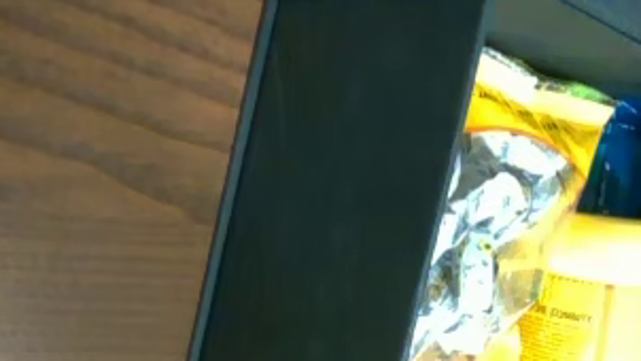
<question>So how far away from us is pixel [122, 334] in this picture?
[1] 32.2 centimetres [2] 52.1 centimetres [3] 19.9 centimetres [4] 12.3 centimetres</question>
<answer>[3]</answer>
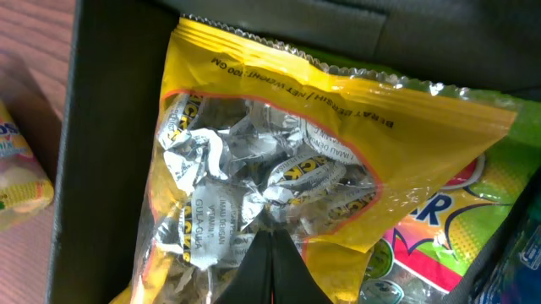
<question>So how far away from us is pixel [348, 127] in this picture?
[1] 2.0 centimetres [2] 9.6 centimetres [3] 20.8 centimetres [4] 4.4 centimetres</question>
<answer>[2]</answer>
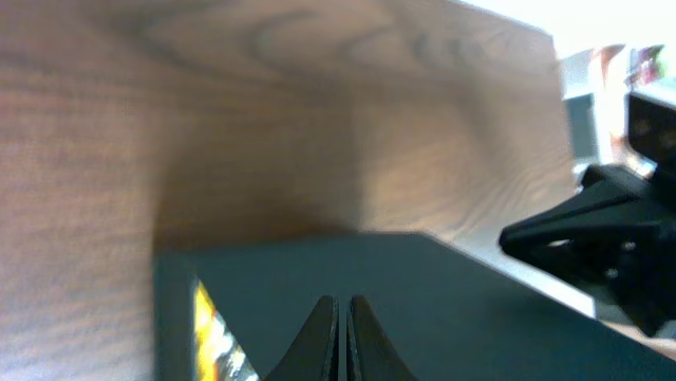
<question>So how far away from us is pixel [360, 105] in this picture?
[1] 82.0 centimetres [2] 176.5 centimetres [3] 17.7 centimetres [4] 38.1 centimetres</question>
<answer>[4]</answer>
